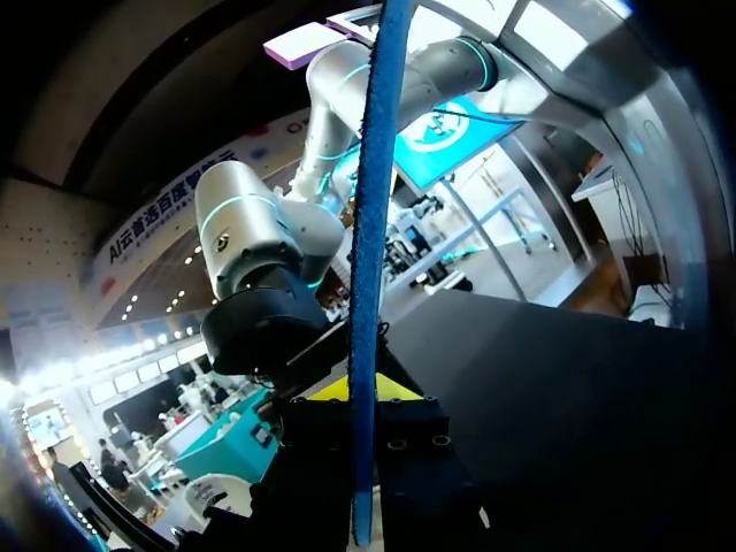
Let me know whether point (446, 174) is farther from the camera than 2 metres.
No
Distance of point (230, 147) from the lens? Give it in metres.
4.67 metres
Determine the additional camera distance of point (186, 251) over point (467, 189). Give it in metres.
1.53 metres
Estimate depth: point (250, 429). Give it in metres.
0.45 metres
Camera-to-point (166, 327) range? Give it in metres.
4.57 metres
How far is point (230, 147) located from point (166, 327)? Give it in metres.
4.80 metres
